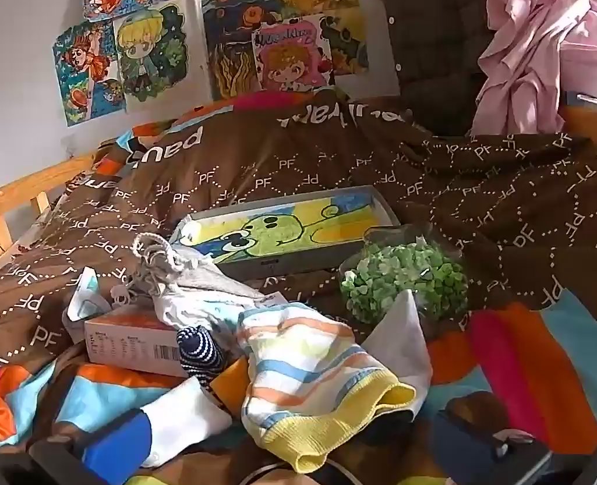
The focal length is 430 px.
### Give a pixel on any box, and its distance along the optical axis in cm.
(133, 347), 38.3 cm

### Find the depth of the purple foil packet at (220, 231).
This photo doesn't show any purple foil packet.

